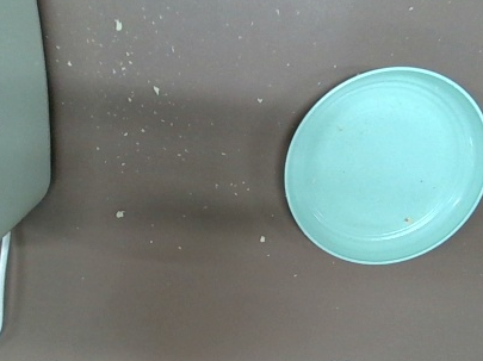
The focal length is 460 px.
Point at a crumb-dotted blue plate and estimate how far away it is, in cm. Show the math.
Position in the image: (390, 157)
Edges: (312, 240), (463, 90)
Apparent size = sqrt((463 - 312)^2 + (240 - 90)^2) = 213 px
Physical size: about 20.2 cm
Depth = focal length * physical size / apparent size = 460 * 20.2 / 213 = 43.6 cm
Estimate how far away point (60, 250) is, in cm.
49.9
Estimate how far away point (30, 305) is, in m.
0.524
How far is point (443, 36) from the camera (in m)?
0.422
